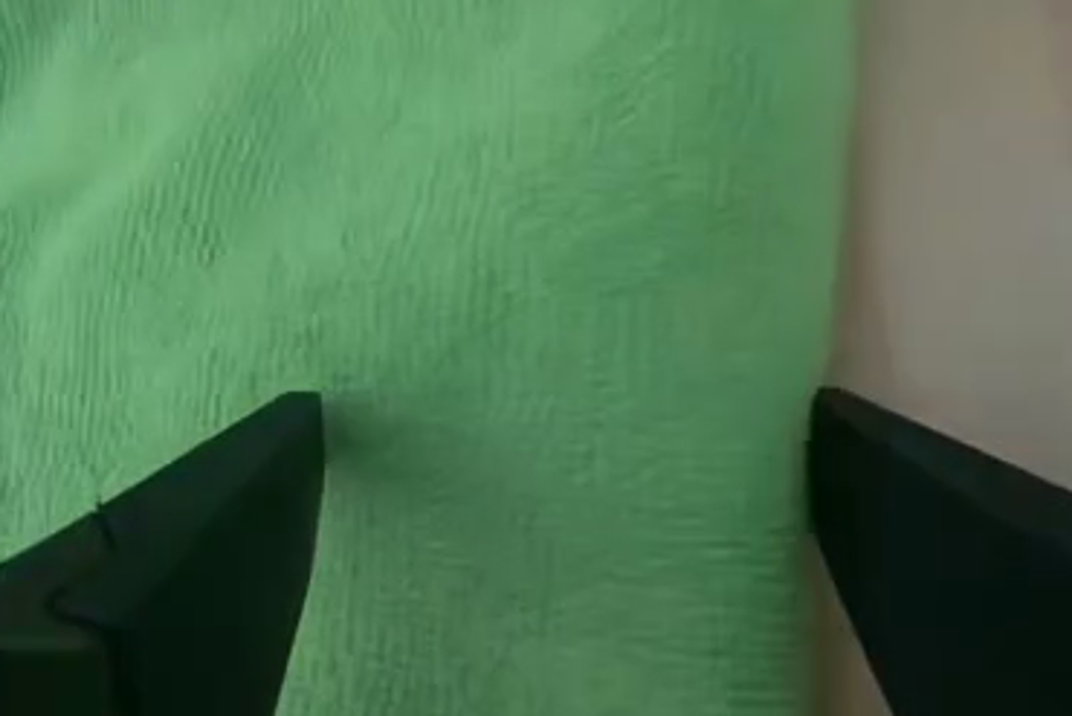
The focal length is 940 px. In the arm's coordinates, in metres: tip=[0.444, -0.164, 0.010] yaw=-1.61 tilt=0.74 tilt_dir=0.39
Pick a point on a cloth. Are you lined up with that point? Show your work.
Cloth: pixel (418, 181)
Spot straight below the gripper: (581, 446)
Offset right in the picture ≈ -0.023 m
Offset up in the picture ≈ 0.038 m
Picture right, in the arm's axes = (cos(yaw), sin(yaw)) = (cos(-1.61), sin(-1.61)) = (-0.039, -0.999)
Picture up, in the arm's axes = (-sin(yaw), cos(yaw)) = (0.999, -0.039)
Move = offset right × picture right + offset up × picture up = -0.023 × (-0.039, -0.999) + 0.038 × (0.999, -0.039) = (0.039, 0.021) m
Goal = tip + move = (0.444, -0.164) + (0.039, 0.021) = (0.483, -0.143) m
Length of the move = √(0.039² + 0.021²) = 0.044 m
Lined up (within 0.02 m)? 0.044 ≥ 0.02, so no
